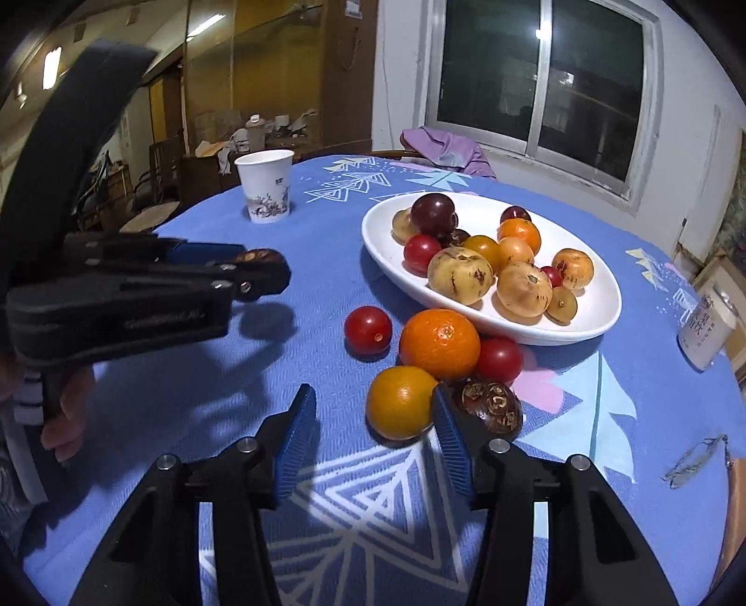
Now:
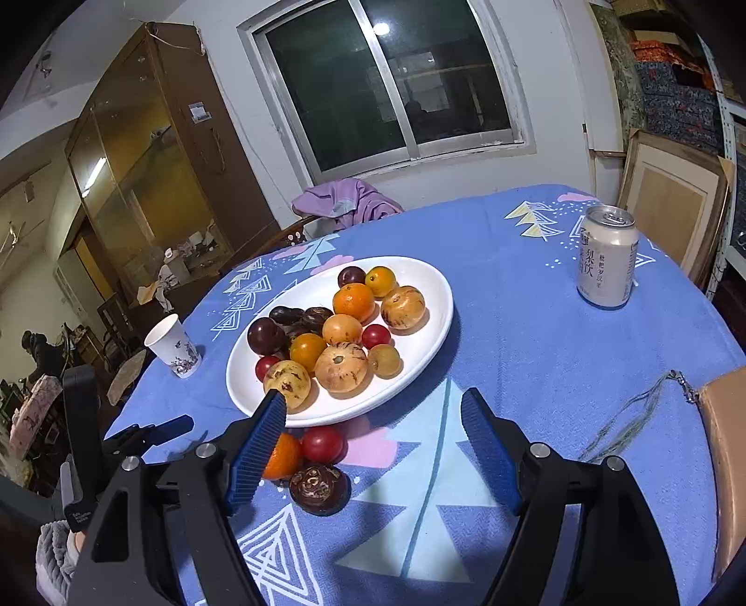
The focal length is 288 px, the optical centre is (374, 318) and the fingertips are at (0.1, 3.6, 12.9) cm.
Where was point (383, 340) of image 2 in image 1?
[561, 286]
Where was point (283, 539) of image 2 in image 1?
[413, 476]
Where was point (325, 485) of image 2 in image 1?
[511, 412]
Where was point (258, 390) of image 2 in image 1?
[399, 263]
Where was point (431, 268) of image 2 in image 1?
[591, 250]
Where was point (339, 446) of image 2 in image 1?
[519, 371]
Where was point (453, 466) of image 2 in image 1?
[609, 434]
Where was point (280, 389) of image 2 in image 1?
[472, 274]
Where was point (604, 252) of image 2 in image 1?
[715, 322]
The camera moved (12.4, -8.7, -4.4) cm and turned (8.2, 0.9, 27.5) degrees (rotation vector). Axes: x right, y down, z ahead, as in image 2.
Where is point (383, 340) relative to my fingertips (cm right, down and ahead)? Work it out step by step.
Same point in image 1: (561, 286)
Lens distortion: too large to triangulate
Depth ≈ 26.2 cm
Right of the camera = (x - centre x) * depth / focal length = (383 - 374) * 26.2 / 288 = 0.8 cm
Down from the camera = (y - centre y) * depth / focal length = (340 - 318) * 26.2 / 288 = 2.0 cm
From the fingertips = (right, down, depth) - fingertips = (0.8, 2.0, 26.2) - (0.1, 3.6, 12.9) = (0.7, -1.6, 13.3) cm
Between the fingers? no
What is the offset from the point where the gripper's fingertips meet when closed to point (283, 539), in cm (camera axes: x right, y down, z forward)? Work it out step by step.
Same point in image 1: (413, 476)
Lens distortion: too large to triangulate
Depth ≈ 16.0 cm
Right of the camera ≈ -6.8 cm
Down from the camera ≈ 16.6 cm
From the fingertips = (right, down, depth) - fingertips = (-6.8, 16.6, 16.0) - (0.1, 3.6, 12.9) = (-6.9, 13.0, 3.1) cm
Between the fingers? no
